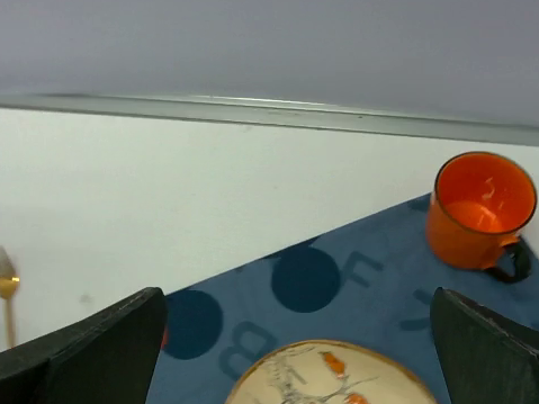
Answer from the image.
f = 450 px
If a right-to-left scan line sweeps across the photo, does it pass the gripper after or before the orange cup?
After.
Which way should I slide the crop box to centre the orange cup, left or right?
Right.
